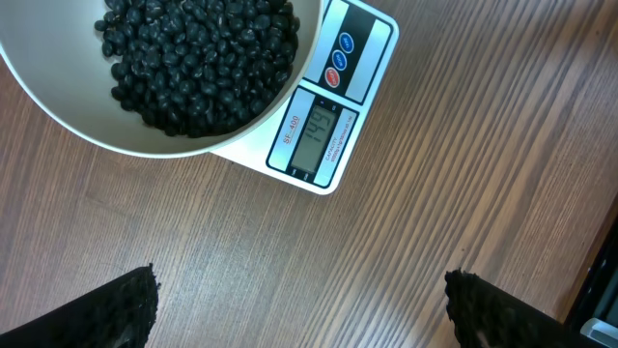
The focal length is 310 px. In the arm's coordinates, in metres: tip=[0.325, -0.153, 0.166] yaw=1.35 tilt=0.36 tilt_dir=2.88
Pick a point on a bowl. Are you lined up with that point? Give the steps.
Bowl: at (59, 64)
Going straight down, the gripper lands at: (304, 195)
Offset right in the picture ~ -0.145 m
Offset up in the picture ~ 0.089 m
Picture right, in the arm's axes = (cos(yaw), sin(yaw)) = (cos(1.35), sin(1.35)) = (0.219, 0.976)
Picture up, in the arm's axes = (-sin(yaw), cos(yaw)) = (-0.976, 0.219)
Move = offset right * picture right + offset up * picture up = -0.145 * (0.219, 0.976) + 0.089 * (-0.976, 0.219) = (-0.119, -0.122) m
Goal = tip + move = (0.325, -0.153) + (-0.119, -0.122) = (0.206, -0.275) m
Length of the move = sqrt((-0.119)**2 + (-0.122)**2) = 0.170 m
Lined up (within 0.02 m)? 0.170 >= 0.02, so no
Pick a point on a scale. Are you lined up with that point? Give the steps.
Scale: at (299, 148)
Going straight down, the gripper lands at: (304, 195)
Offset right in the picture ~ -0.004 m
Offset up in the picture ~ 0.041 m
Picture right, in the arm's axes = (cos(yaw), sin(yaw)) = (cos(1.35), sin(1.35)) = (0.219, 0.976)
Picture up, in the arm's axes = (-sin(yaw), cos(yaw)) = (-0.976, 0.219)
Move = offset right * picture right + offset up * picture up = -0.004 * (0.219, 0.976) + 0.041 * (-0.976, 0.219) = (-0.041, 0.005) m
Goal = tip + move = (0.325, -0.153) + (-0.041, 0.005) = (0.284, -0.148) m
Length of the move = sqrt((-0.041)**2 + 0.005**2) = 0.041 m
Lined up (within 0.02 m)? 0.041 >= 0.02, so no
